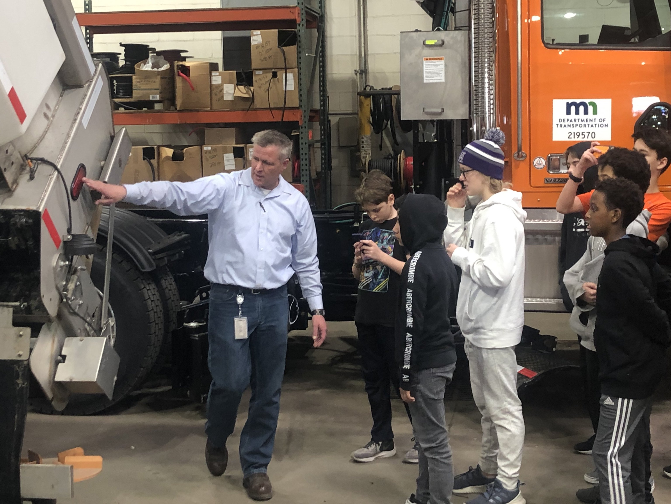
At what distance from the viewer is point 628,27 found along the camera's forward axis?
3.66 metres

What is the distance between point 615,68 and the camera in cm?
359

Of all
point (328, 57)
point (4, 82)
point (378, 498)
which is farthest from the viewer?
point (328, 57)

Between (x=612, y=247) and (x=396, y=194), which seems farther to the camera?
(x=396, y=194)

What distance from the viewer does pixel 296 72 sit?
15.2 ft

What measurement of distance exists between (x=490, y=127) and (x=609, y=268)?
1440 millimetres

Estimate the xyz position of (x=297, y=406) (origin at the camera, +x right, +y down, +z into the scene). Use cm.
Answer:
(-23, 96, 419)

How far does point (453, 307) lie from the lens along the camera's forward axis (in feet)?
12.1

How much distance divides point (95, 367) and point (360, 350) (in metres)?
1.46

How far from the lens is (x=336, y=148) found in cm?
739

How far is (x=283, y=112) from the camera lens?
4602 millimetres

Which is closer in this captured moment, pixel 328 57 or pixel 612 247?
pixel 612 247

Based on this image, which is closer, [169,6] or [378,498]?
[378,498]

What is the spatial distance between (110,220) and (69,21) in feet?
2.60

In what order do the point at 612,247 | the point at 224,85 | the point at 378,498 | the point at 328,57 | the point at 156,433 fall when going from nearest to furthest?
the point at 612,247 < the point at 378,498 < the point at 156,433 < the point at 224,85 < the point at 328,57

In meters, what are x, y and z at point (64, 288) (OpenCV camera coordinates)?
(-0.93, 0.13, 2.31)

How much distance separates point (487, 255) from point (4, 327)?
1.73 meters

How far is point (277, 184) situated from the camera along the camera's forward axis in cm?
310

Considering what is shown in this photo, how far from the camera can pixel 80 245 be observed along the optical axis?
226 cm

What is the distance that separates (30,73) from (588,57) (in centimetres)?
280

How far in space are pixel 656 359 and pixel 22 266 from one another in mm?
2185

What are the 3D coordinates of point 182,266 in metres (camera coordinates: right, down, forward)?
(-0.99, 0.09, 4.38)

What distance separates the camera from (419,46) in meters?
3.79
